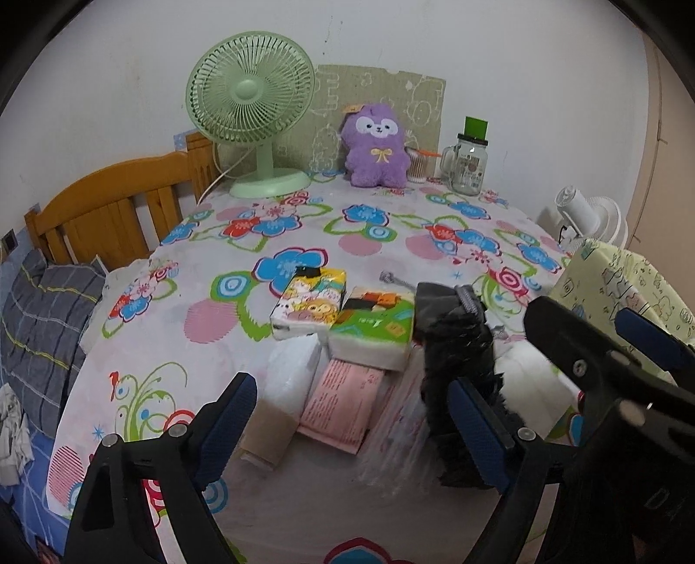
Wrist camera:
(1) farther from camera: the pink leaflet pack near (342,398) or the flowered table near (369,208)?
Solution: the flowered table
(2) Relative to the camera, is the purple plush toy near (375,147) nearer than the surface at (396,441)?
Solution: no
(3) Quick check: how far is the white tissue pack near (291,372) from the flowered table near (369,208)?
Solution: 33.3 centimetres
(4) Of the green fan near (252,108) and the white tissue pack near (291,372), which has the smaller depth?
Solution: the white tissue pack
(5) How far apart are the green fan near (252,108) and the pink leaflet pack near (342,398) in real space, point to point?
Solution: 42.9 centimetres
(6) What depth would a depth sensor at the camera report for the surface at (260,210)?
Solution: 41.4 centimetres
